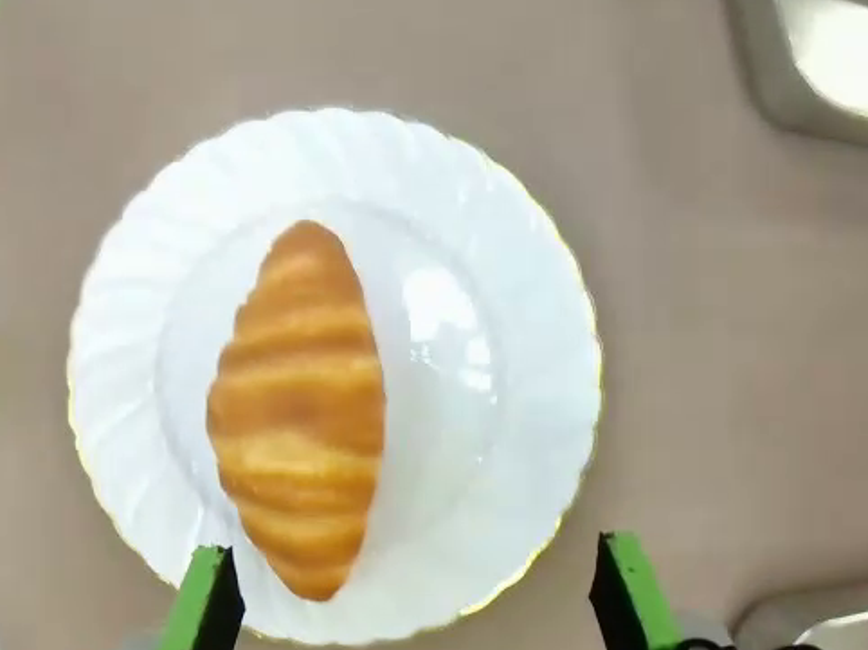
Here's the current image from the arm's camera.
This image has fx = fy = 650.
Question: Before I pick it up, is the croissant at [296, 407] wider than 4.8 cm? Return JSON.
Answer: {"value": true}

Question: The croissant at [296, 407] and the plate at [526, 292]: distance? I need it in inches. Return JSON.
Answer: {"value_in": 4.0}

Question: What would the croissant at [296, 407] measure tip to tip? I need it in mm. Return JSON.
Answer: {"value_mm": 142}

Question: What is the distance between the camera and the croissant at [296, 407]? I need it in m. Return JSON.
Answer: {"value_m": 0.222}

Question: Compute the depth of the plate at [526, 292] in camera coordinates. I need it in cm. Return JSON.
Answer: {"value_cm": 25.4}

